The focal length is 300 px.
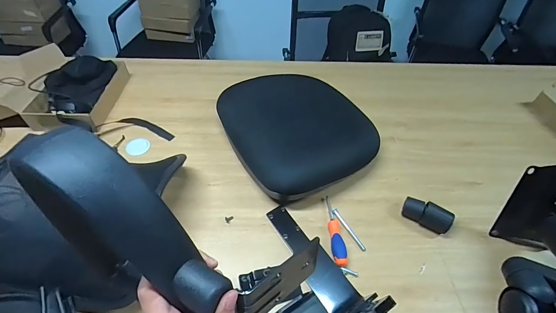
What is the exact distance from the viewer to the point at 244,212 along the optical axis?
76.0cm

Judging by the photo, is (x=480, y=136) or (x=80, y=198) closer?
(x=80, y=198)

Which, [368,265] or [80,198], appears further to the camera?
[368,265]

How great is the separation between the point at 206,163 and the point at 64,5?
6.273 feet

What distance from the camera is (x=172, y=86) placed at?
44.64 inches

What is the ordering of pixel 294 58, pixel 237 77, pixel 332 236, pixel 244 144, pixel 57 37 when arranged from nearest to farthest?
1. pixel 332 236
2. pixel 244 144
3. pixel 237 77
4. pixel 294 58
5. pixel 57 37

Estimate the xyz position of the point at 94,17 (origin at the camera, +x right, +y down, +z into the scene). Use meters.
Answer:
(-1.312, -0.995, 2.119)

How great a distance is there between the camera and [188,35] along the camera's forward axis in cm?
199.0

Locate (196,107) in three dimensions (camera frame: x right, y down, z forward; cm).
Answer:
(-28.4, -16.9, 103.4)

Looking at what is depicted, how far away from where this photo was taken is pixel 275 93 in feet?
2.93

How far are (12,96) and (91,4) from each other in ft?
4.55

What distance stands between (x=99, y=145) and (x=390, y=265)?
0.66 m

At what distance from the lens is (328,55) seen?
1478 millimetres

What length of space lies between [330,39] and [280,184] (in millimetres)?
992

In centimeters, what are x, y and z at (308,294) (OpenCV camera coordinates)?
(6.4, 29.1, 62.5)

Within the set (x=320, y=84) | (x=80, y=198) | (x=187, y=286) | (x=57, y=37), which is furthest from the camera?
(x=57, y=37)

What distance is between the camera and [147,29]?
1.99 metres

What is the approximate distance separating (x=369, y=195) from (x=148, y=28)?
1859 millimetres

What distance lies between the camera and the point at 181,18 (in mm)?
1888

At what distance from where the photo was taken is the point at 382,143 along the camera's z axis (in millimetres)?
965

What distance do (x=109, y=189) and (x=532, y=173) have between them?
2.560ft

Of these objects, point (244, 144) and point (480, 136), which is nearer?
point (244, 144)

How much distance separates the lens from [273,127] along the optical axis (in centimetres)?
81.7
